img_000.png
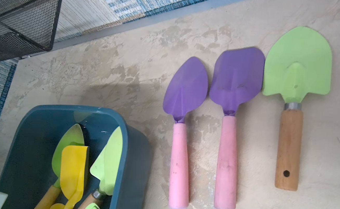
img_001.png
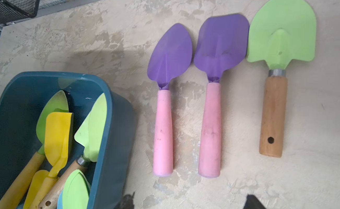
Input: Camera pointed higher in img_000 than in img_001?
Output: yes
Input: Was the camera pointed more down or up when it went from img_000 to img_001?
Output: down
